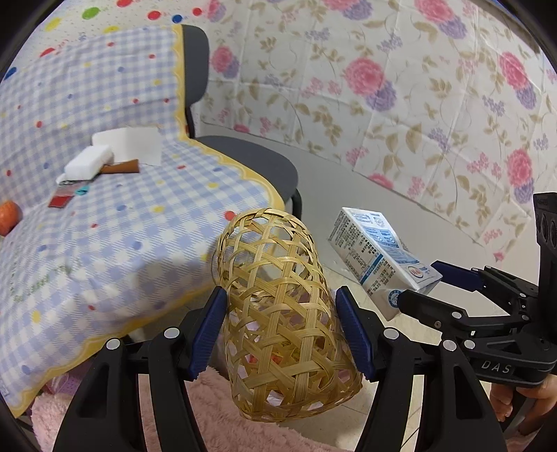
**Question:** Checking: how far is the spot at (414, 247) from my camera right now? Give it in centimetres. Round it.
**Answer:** It's 58 cm away.

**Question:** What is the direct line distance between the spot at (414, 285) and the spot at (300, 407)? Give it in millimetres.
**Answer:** Just about 110 mm.

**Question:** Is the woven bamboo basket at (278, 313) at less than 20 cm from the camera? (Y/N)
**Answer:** Y.

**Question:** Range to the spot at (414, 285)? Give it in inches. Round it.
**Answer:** 5 in.

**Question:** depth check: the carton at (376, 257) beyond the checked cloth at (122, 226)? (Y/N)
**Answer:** N.

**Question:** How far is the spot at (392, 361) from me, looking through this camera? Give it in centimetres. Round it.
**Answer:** The spot at (392, 361) sits about 6 cm away.

